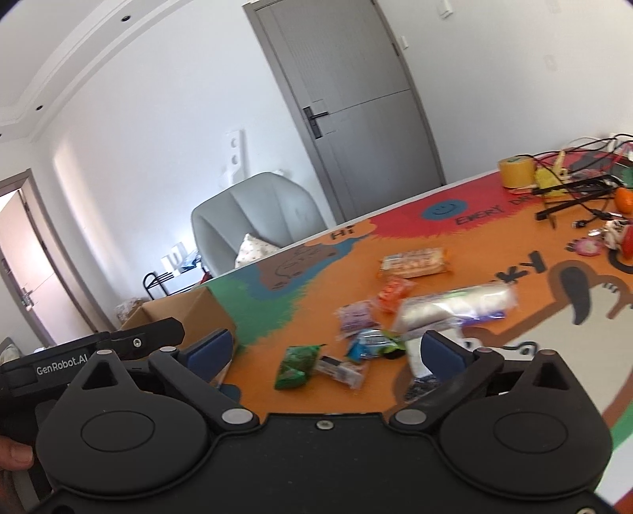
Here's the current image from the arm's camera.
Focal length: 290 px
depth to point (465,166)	155.6 cm.
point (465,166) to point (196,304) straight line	168.9 cm.
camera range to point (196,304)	33.6 cm.
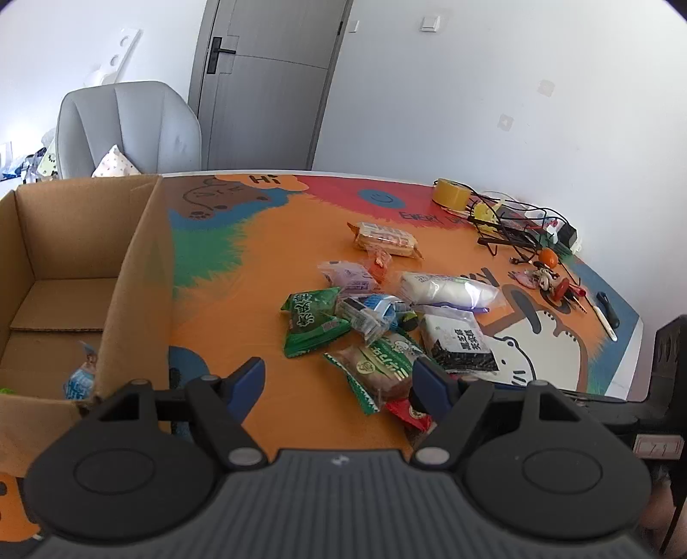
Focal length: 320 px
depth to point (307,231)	40.8 cm.
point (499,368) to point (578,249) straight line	69.0 cm.
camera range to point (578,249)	70.5 cm.
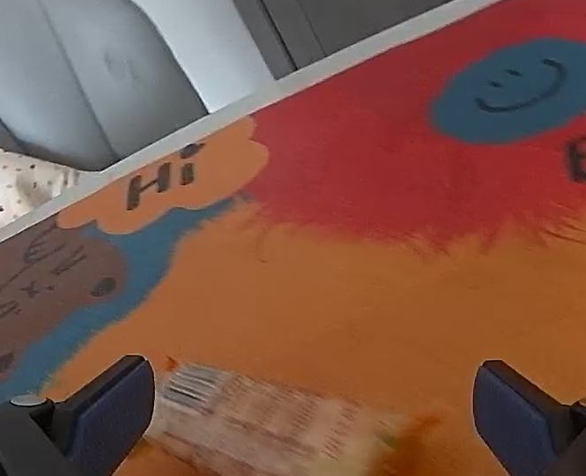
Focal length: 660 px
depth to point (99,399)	11.3 cm.
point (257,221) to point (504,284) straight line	13.8 cm.
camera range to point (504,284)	22.1 cm.
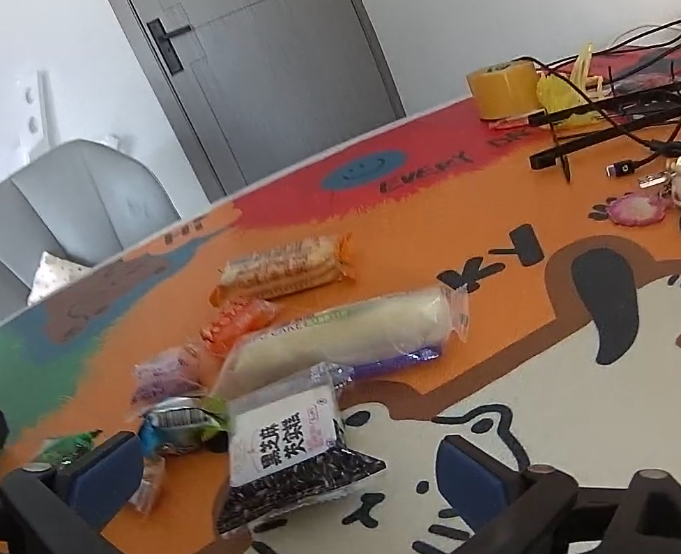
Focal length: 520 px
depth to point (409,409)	23.5 cm.
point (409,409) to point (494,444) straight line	4.7 cm.
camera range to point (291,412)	21.6 cm.
